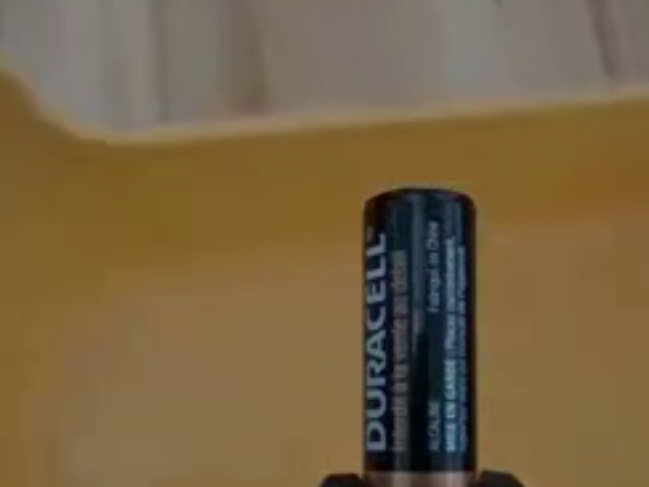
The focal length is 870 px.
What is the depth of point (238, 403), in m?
0.195
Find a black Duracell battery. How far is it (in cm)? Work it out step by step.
Position in the image: (421, 453)
Edges: (365, 396), (474, 396)
Span in the image = 474 - 365 = 109 px
Actual span ≈ 1.2 cm
Depth = focal length × actual span / span in the image = 870 × 1.2 / 109 = 9.6 cm
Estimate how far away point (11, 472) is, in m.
0.189
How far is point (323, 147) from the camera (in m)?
0.164
